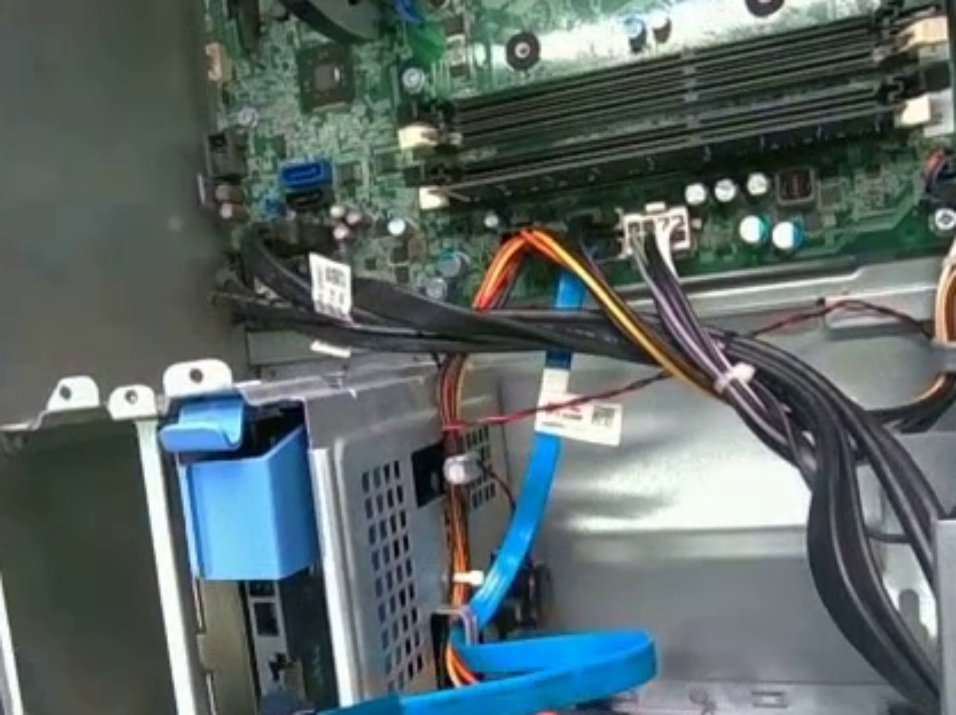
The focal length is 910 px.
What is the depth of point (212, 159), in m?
0.334
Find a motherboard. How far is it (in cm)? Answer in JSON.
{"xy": [702, 67], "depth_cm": 27.2}
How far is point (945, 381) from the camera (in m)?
0.241
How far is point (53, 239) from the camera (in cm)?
24.4
